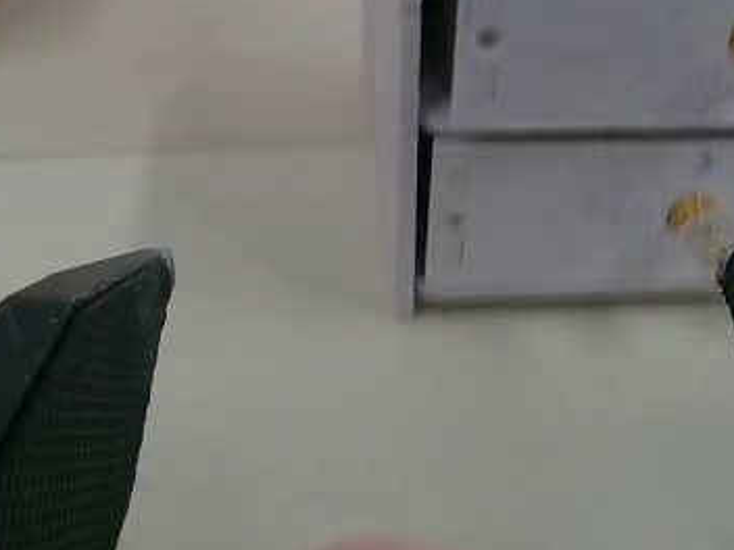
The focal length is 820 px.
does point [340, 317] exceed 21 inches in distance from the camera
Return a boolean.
False

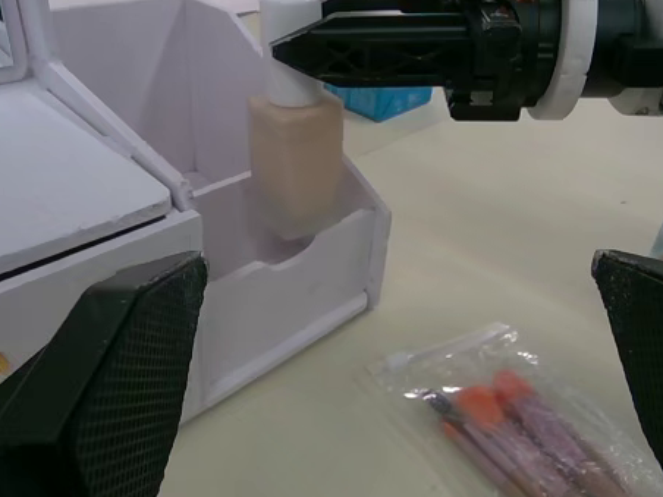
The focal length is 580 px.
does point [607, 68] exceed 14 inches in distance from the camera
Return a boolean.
False

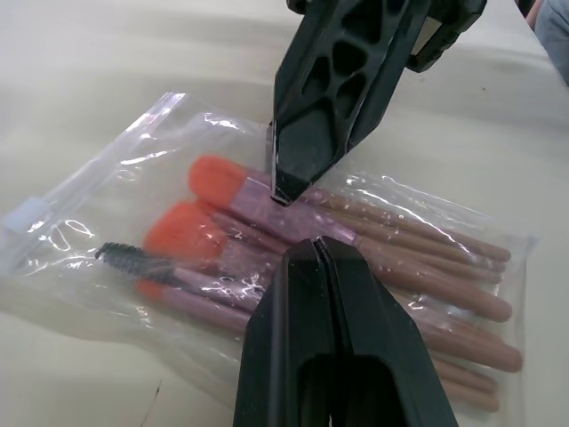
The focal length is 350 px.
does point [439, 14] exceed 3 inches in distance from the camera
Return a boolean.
True

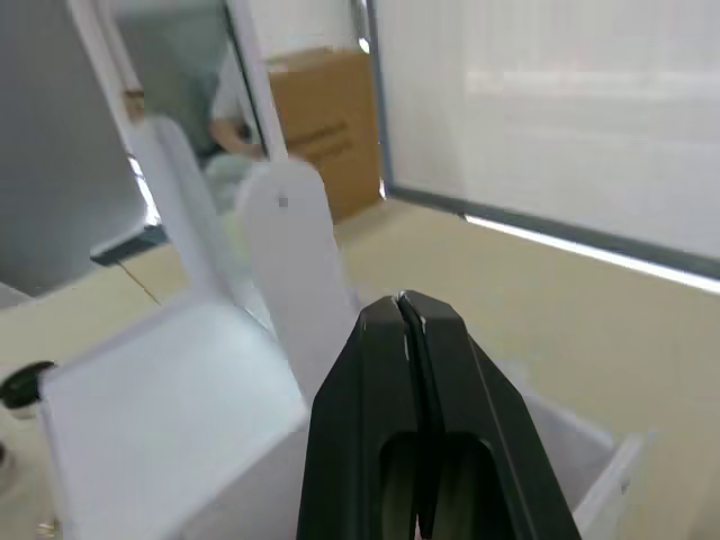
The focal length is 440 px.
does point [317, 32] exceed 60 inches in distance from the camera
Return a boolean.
False

